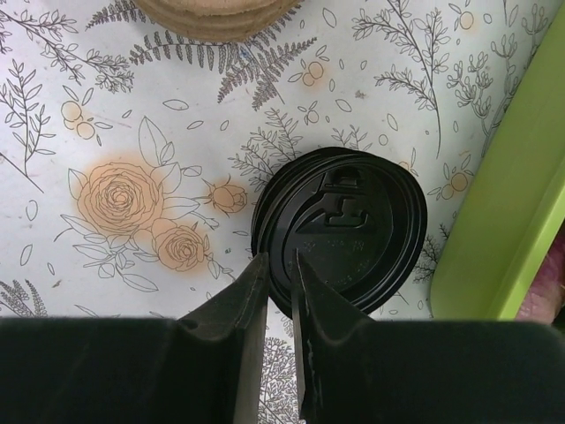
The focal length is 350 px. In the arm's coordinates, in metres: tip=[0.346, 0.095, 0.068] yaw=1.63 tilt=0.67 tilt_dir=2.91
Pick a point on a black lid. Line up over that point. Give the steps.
Black lid: pixel (346, 207)
Where the gripper would land: (271, 246)
Error right in the image ≈ 0.039 m
Error up in the image ≈ 0.017 m
Image right, in the arm's axes = (cos(yaw), sin(yaw)) = (cos(1.63), sin(1.63)) = (-0.059, 0.998)
Image up, in the arm's axes = (-sin(yaw), cos(yaw)) = (-0.998, -0.059)
Move = error right × image right + error up × image up = 0.039 × (-0.059, 0.998) + 0.017 × (-0.998, -0.059) = (-0.019, 0.038) m
New position = tip + move = (0.346, 0.095) + (-0.019, 0.038) = (0.327, 0.133) m
Length of the move = √((-0.019)² + 0.038²) = 0.042 m
Already lined up (within 0.02 m)? 0.042 ≥ 0.02, so no
